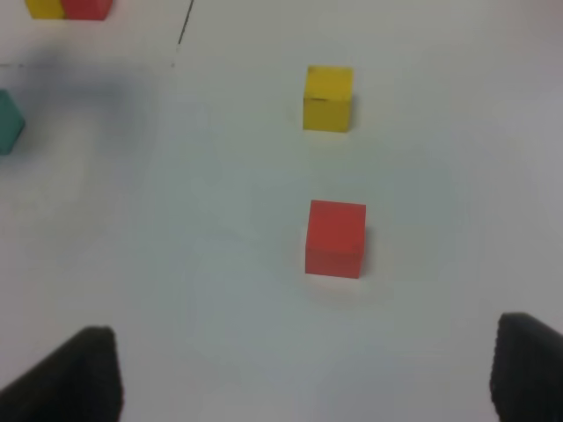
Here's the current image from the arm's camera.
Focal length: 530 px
gripper has to go right for the teal cube at pixel (12, 123)? -> no
Relative to the gripper, how far over to the left or right is the red block at pixel (337, 223)? -> 43 mm to the right
How much farther forward along the gripper's pointing direction is the yellow cube at pixel (327, 100) than the fingertips? -> 352 mm
Is the yellow cube at pixel (327, 100) on the gripper's right or left side? -> right
Forward distance along the tool axis, fingertips to the teal cube at pixel (12, 123)? -> 379 mm
